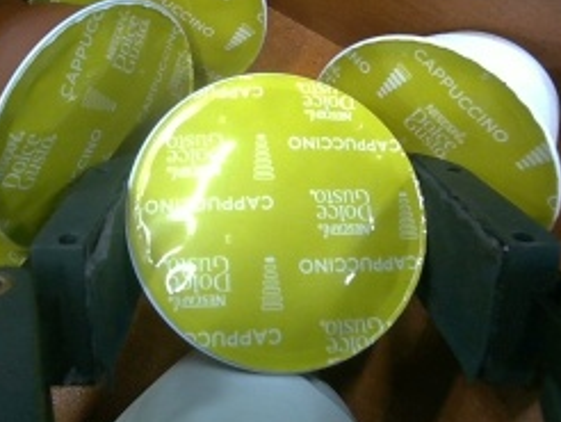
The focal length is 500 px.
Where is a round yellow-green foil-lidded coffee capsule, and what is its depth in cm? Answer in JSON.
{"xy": [277, 211], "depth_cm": 7.5}
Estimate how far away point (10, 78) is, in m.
0.079
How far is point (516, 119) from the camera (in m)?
0.084
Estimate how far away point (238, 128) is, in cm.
7.7
